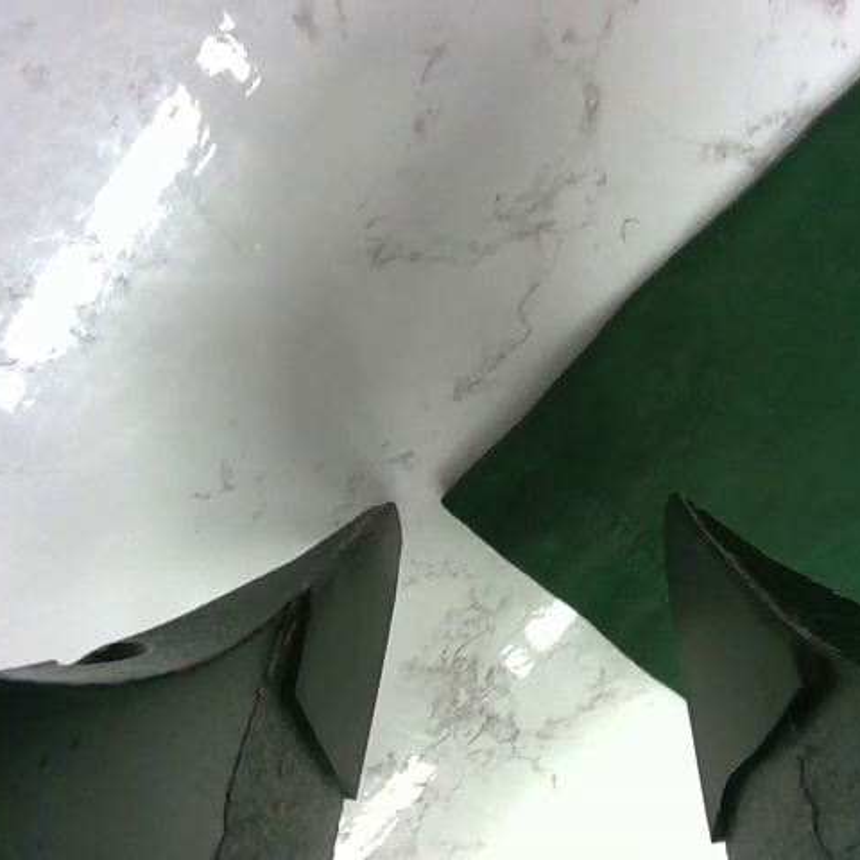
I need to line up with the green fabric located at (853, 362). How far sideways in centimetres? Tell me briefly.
7.8cm right, more or less.
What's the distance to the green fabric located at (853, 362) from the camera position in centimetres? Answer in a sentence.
It's about 16.7cm away.
